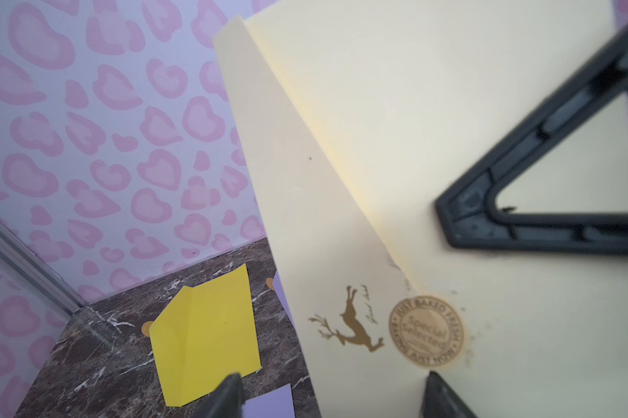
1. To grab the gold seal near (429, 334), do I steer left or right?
Going by the photo, right.
